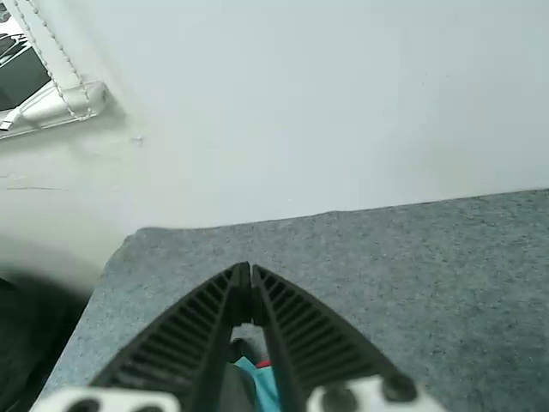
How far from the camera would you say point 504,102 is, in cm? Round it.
45 centimetres from the camera.
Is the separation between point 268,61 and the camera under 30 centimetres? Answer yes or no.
no
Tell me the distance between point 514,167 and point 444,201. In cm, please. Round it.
They're about 9 centimetres apart.
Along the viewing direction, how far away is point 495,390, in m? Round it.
Approximately 0.36 metres.
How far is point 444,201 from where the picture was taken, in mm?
Its depth is about 546 millimetres.
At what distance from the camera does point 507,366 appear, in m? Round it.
Roughly 0.37 metres.
